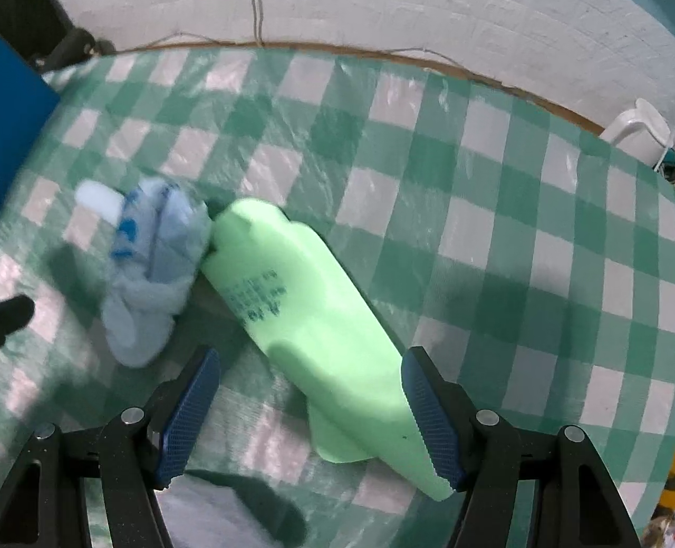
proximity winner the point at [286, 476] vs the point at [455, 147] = The point at [286, 476]
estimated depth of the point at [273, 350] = 6.1 inches
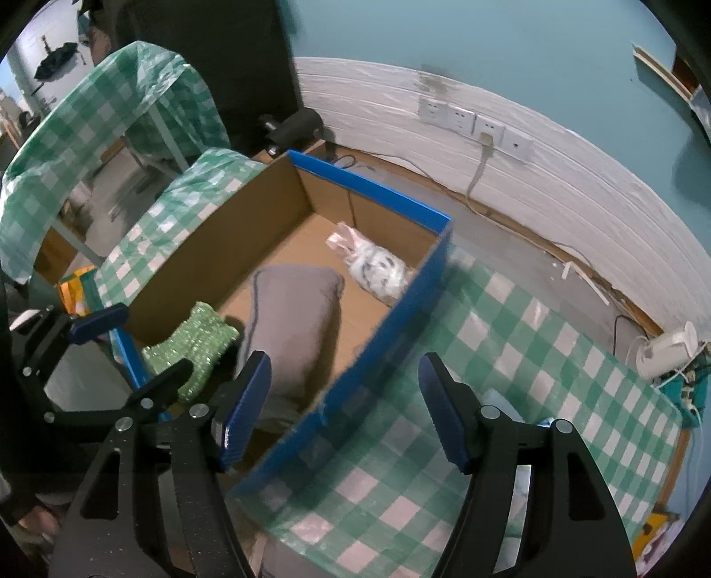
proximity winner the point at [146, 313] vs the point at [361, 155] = The point at [146, 313]
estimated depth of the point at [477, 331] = 11.2 inches
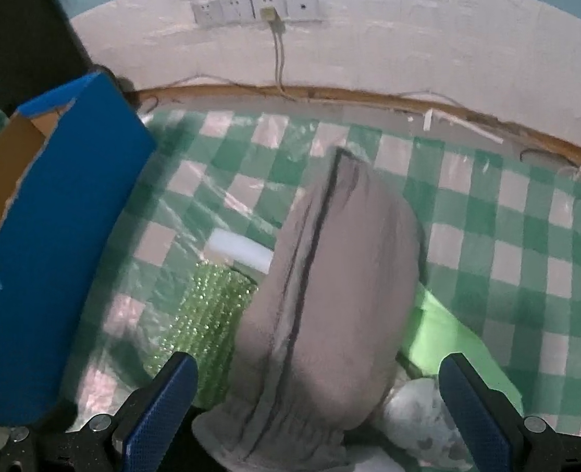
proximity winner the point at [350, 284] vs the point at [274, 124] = The point at [350, 284]
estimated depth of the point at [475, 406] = 2.8 inches
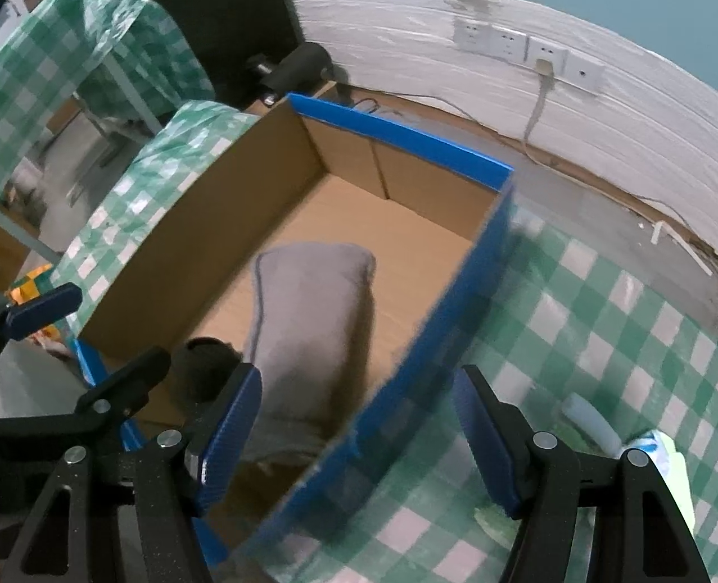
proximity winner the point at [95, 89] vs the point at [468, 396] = The point at [468, 396]
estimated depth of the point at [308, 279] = 11.4 inches
